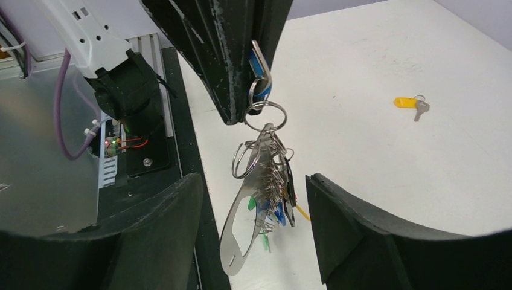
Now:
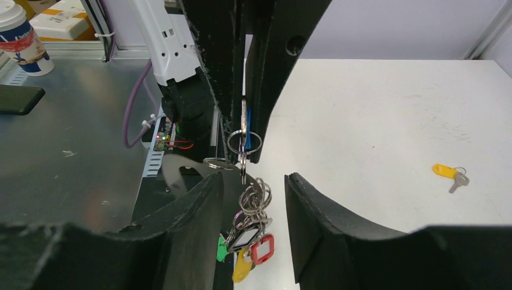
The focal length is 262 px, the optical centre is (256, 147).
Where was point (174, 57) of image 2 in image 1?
[96, 41]
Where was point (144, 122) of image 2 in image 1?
[87, 130]
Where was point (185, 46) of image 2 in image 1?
[106, 27]
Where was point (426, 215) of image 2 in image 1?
[400, 147]
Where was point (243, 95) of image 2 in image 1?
moved
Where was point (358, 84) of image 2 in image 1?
[305, 41]
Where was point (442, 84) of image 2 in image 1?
[383, 24]
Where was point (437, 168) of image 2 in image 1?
[398, 102]
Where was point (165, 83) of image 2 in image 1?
[94, 75]
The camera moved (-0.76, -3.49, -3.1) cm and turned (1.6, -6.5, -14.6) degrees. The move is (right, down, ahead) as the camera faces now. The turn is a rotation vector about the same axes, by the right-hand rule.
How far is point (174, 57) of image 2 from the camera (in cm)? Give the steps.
In image 1: (96, 41)
Lens distortion: small
With the camera's turn undone = (96, 41) rotated by (-1.6, 6.5, 14.6) degrees = (164, 24)
Disparity in y = 24 − 57 = -33 px
Pixels from centre = 24 − 147 = -123 px
Depth = (focal length × move down − pixels from centre × move ahead) / disparity = (262 × (-3.49) − (-123) × (-3.1)) / (-33) = (-914.38 − 381.3) / (-33) = -1295.68 / (-33) = 39.3 cm
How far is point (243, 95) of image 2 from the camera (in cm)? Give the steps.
In image 1: it moved, so can't triangulate
Depth by eye ≈ 12.7 cm
